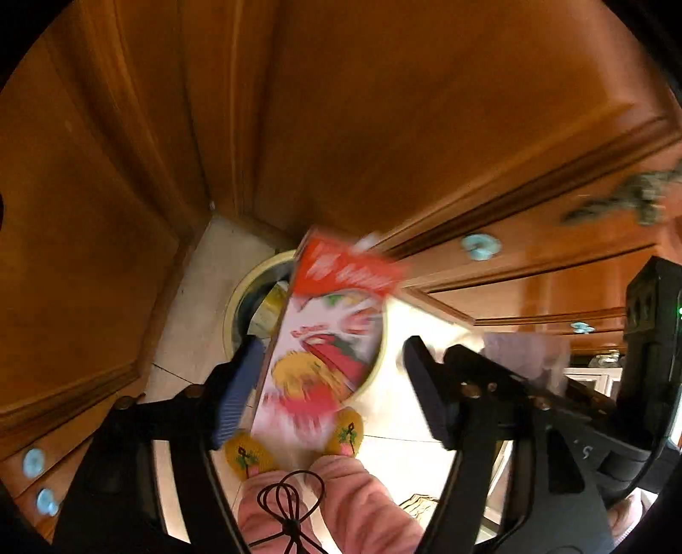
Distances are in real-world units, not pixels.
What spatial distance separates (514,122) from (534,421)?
17.5 centimetres

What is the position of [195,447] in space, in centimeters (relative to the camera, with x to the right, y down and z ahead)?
(-4.1, 5.1, 5.7)

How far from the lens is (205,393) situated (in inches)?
3.00

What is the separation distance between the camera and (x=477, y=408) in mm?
65

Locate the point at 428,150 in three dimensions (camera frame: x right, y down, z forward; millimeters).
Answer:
(76, -100, 193)

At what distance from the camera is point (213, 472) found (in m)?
0.05

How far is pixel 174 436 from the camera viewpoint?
2.30 inches

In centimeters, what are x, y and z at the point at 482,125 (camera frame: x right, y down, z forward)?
(10.4, -10.3, 14.5)

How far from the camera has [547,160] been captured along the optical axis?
137 millimetres

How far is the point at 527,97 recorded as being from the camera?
10.5cm

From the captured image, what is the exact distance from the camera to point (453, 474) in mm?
48

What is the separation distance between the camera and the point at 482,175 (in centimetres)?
18.8

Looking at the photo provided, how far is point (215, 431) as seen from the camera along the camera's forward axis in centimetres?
6.6
